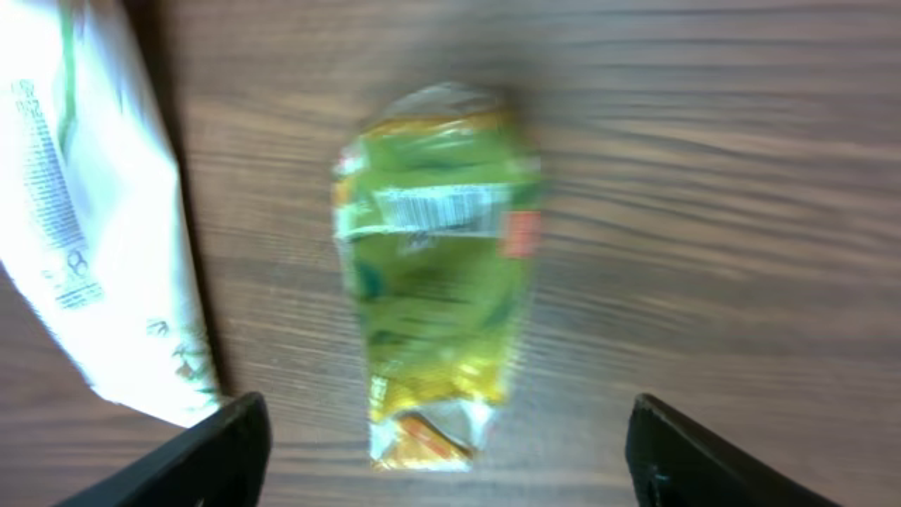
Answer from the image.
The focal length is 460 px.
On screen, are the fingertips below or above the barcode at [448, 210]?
below
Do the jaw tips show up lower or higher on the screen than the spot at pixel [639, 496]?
higher
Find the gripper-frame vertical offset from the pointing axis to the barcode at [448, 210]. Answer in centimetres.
up by 2.4 centimetres
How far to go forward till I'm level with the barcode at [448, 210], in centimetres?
6.1 centimetres
